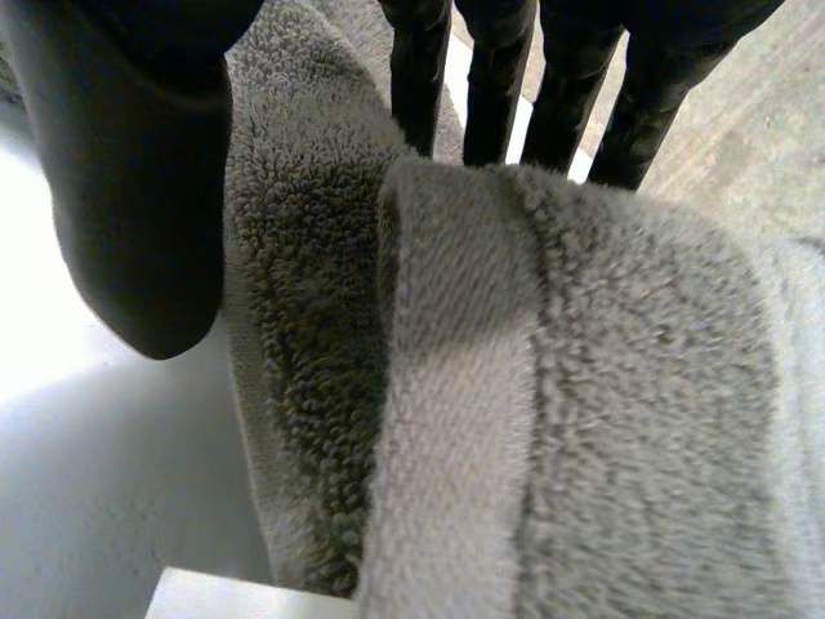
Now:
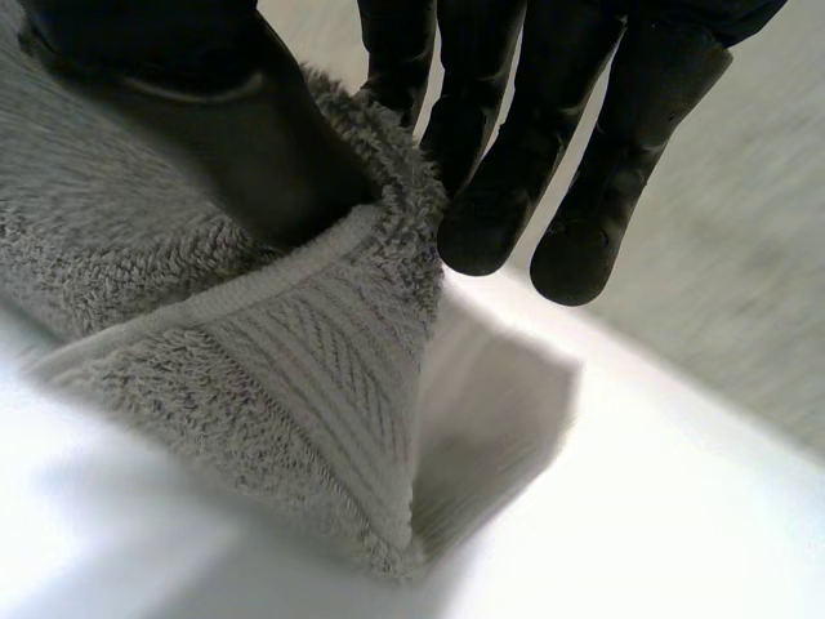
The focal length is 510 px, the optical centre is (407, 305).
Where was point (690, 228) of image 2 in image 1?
out of view
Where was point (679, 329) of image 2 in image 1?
out of view
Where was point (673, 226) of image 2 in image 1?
out of view
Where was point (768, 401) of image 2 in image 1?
out of view
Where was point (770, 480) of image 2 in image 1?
out of view
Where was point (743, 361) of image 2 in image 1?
out of view
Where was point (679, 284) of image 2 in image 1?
out of view
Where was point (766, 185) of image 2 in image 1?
out of view
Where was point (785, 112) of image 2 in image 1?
out of view
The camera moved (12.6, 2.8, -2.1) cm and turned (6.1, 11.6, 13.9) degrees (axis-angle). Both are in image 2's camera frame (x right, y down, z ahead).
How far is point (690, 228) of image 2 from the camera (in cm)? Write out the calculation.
In image 1: out of view, so can't triangulate
Depth ≈ 57.5 cm
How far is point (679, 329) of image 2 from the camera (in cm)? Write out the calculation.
In image 1: out of view, so can't triangulate
Depth ≈ 60.0 cm
